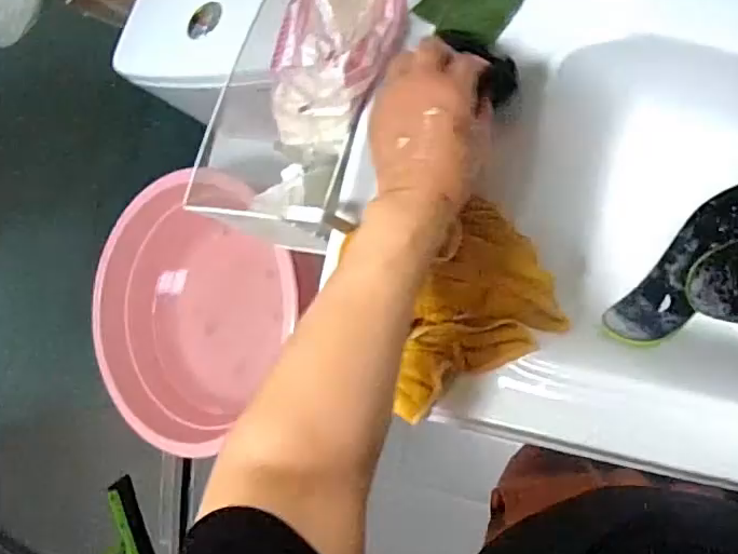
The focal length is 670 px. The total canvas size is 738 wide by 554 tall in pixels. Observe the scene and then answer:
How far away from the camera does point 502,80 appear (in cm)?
57.1

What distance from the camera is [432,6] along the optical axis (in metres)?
0.592

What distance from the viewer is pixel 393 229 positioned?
0.436 metres

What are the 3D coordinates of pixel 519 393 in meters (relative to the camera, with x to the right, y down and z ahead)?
(0.124, 0.096, 0.535)

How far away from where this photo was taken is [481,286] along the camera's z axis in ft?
1.779

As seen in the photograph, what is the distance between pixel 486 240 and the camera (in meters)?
0.535

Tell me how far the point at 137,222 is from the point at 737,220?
2.822 ft

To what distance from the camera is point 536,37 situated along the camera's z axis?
57.0 centimetres

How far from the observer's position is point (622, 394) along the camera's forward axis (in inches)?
20.44

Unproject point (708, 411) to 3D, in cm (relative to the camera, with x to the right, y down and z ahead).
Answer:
(28.1, 10.9, 49.2)

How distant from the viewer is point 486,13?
571mm

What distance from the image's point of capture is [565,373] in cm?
54.1

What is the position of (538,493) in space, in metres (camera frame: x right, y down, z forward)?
(0.134, 0.175, 0.507)
